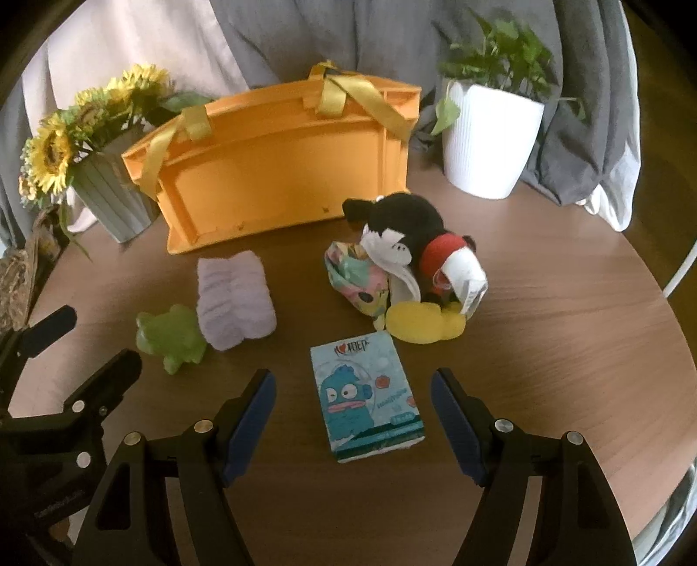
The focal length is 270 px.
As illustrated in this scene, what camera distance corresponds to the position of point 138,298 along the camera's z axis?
231 millimetres

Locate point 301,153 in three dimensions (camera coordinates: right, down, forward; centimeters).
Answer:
(-4.7, -13.4, 21.8)

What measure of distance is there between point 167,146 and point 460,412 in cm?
26.7

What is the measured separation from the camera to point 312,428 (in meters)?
0.155

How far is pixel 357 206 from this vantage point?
22.4 centimetres

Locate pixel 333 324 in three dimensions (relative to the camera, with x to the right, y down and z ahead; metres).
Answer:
(-0.014, 0.019, 0.203)

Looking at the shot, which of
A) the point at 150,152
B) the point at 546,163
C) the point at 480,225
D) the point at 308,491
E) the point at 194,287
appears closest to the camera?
the point at 308,491

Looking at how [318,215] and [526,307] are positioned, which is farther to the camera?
[318,215]

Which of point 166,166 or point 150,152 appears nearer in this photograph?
point 150,152

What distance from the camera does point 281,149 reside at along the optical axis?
0.686ft

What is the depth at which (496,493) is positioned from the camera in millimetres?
45

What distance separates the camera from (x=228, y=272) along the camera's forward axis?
0.190 metres

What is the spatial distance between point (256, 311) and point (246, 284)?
0.077 feet

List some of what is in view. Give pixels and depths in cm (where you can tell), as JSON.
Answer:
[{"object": "green frog toy", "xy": [171, 331], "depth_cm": 16.8}, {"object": "orange crate", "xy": [279, 166], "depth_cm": 22.3}, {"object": "Mickey plush", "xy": [414, 244]}, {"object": "blue tissue pack", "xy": [368, 401], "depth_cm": 13.8}, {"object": "green plant", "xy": [488, 139], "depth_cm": 24.5}, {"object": "folded lilac towel", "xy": [235, 301], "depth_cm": 17.2}]

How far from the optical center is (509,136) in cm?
23.1

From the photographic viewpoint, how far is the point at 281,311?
212mm

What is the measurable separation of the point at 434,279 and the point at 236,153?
7.85 inches

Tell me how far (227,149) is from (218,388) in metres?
0.200
